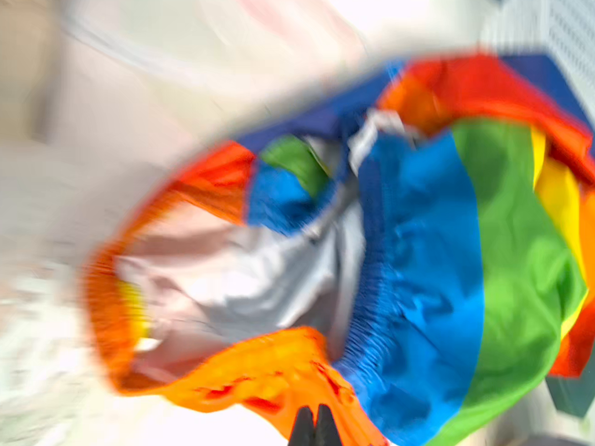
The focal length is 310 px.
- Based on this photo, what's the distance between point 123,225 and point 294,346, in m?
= 0.139
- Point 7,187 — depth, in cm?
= 19.4
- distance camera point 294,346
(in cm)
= 18.4
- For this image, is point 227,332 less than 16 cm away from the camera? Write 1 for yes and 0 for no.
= 0
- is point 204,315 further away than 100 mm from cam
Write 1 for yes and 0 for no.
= 1
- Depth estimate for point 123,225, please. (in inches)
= 8.5
